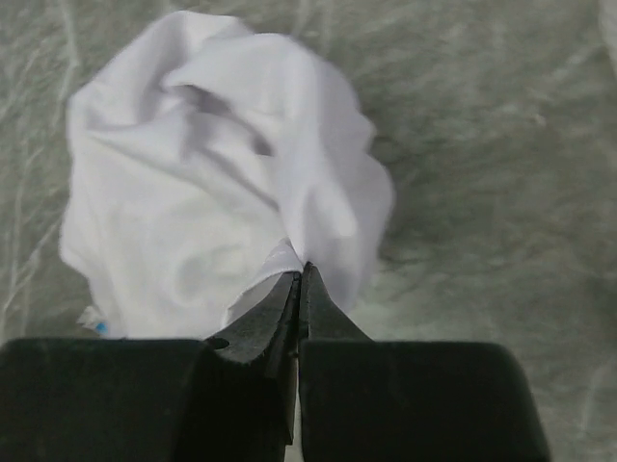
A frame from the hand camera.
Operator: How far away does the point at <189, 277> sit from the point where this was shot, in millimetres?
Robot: 266 mm from the camera.
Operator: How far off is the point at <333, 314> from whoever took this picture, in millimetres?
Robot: It's roughly 94 mm from the lens.
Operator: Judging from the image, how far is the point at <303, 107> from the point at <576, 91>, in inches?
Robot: The distance is about 7.1 in.
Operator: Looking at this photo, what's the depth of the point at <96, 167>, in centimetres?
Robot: Approximately 26.7 cm.
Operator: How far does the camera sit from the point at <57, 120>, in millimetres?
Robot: It's 363 mm away.
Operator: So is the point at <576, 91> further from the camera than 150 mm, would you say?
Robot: Yes
